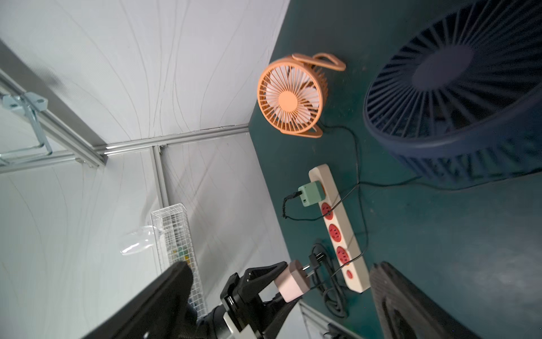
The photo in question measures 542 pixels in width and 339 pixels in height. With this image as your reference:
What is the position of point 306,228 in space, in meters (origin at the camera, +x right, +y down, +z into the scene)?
(0.087, 0.173, 0.565)

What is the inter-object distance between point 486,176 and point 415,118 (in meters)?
0.140

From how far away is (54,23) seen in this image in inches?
13.34

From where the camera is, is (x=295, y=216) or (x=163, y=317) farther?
(x=295, y=216)

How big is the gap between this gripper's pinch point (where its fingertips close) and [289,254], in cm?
69.0

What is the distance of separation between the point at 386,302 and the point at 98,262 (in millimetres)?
870

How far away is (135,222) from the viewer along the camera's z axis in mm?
684

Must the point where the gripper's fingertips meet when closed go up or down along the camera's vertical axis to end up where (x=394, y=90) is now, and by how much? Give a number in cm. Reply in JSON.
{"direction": "up", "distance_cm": 11.1}

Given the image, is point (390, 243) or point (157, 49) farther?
point (157, 49)

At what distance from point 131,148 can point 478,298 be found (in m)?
0.976

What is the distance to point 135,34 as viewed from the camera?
39.8 cm

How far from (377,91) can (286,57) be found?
7.10 inches

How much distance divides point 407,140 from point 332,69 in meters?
0.274

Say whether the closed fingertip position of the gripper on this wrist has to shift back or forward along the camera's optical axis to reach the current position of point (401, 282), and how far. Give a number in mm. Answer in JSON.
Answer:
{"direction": "back", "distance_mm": 20}

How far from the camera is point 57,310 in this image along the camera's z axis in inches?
22.30

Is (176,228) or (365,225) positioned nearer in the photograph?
(365,225)

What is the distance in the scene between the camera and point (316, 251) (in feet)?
1.740

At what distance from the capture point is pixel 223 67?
56.2 centimetres

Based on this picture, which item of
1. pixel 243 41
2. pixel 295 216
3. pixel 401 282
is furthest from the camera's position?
pixel 295 216

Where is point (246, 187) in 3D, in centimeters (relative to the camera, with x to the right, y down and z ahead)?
(-13.8, 9.1, 83.8)

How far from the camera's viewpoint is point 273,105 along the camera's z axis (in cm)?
36.2

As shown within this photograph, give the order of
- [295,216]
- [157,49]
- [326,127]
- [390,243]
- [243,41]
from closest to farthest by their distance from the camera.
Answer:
[390,243], [326,127], [157,49], [243,41], [295,216]

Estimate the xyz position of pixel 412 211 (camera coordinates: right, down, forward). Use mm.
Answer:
(197, 63, 279)

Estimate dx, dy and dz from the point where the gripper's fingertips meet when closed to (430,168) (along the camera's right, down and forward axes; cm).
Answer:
(12.0, -4.8, 5.5)

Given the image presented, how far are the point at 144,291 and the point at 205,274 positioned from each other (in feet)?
2.395

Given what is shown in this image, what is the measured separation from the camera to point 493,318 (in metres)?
0.218

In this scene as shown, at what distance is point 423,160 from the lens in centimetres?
14.3
